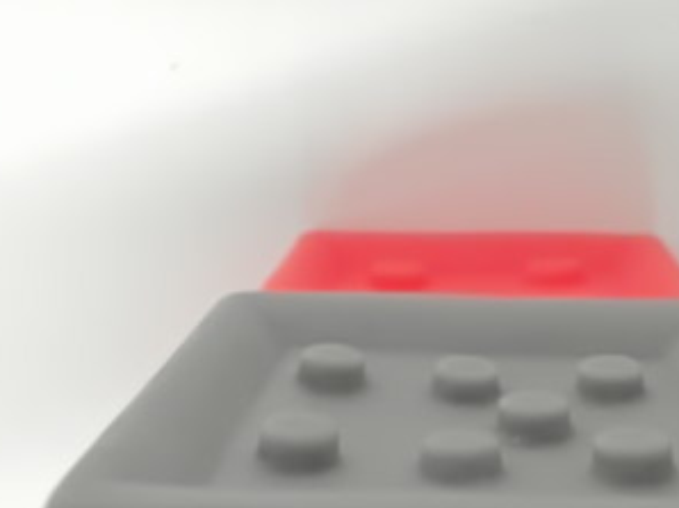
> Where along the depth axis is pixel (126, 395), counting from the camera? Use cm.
18.6 cm
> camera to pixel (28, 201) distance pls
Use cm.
18.1 cm
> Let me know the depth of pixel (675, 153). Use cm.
16.6 cm
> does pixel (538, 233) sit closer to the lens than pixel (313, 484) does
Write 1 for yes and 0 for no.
0
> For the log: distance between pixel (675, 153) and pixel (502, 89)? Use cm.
2.7 cm
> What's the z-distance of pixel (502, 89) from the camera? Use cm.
16.8 cm
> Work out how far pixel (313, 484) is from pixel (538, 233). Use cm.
9.8 cm
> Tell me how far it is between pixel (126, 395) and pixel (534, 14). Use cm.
8.5 cm
